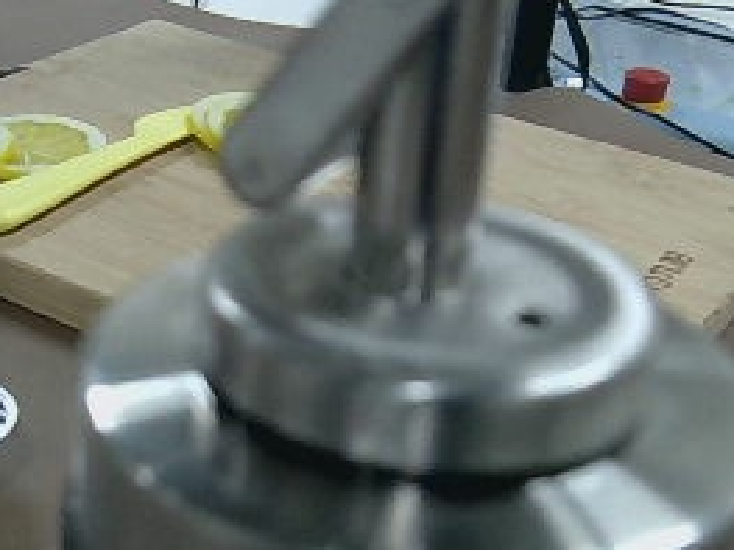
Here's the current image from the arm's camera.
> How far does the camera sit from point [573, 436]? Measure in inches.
It's roughly 3.3 inches from the lens.
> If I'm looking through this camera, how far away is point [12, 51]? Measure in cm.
65.2 centimetres, roughly.
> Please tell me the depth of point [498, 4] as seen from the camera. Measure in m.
Its depth is about 0.084 metres.
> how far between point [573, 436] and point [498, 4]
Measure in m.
I get 0.028 metres.
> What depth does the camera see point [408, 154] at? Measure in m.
The camera is 0.088 metres from point [408, 154].
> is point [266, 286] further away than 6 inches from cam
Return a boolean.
false
